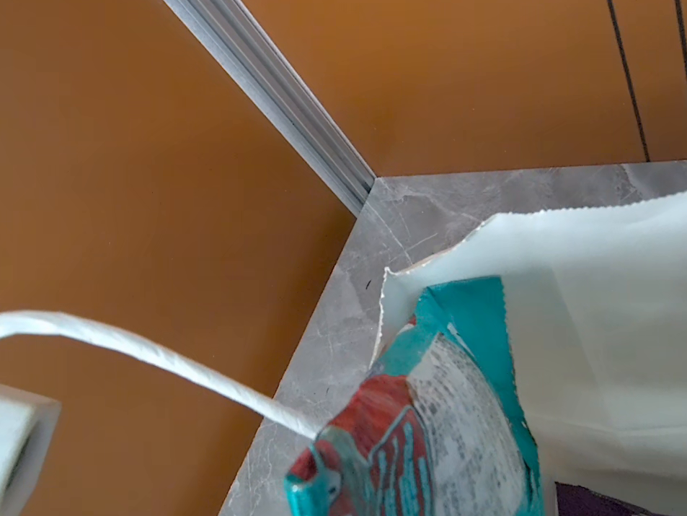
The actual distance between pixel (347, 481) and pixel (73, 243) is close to 44.3 cm.
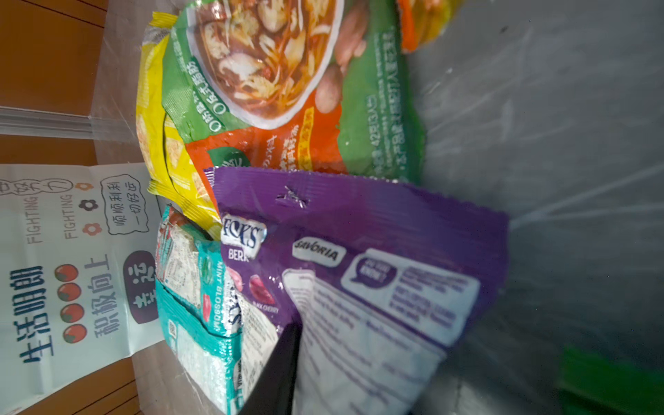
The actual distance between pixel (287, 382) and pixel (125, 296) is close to 25.1 cm.
